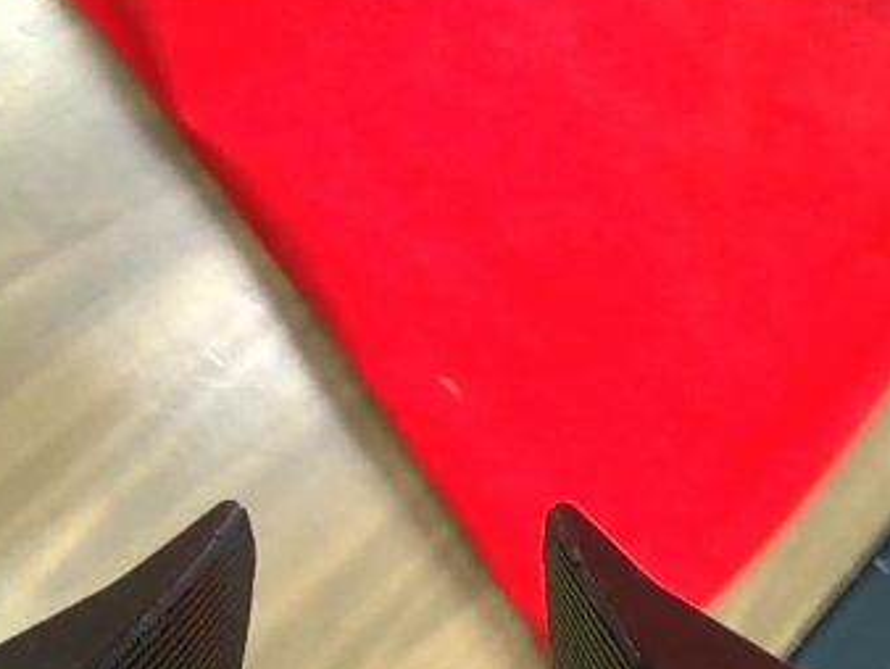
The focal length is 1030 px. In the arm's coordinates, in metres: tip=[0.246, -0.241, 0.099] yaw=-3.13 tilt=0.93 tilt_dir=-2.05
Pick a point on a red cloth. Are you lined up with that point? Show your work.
Red cloth: at (614, 80)
Where the gripper would land if lowered vertically: (190, 454)
Error right in the picture ≈ 0.115 m
Error up in the picture ≈ 0.091 m
Picture right, in the arm's axes = (cos(yaw), sin(yaw)) = (cos(-3.13), sin(-3.13)) = (-1.000, -0.012)
Picture up, in the arm's axes = (-sin(yaw), cos(yaw)) = (0.012, -1.000)
Move = error right × picture right + error up × picture up = 0.115 × (-1.000, -0.012) + 0.091 × (0.012, -1.000) = (-0.114, -0.092) m
Goal = tip + move = (0.246, -0.241) + (-0.114, -0.092) = (0.132, -0.333) m
Length of the move = √((-0.114)² + (-0.092)²) = 0.146 m
Lined up (within 0.02 m)? 0.146 ≥ 0.02, so no
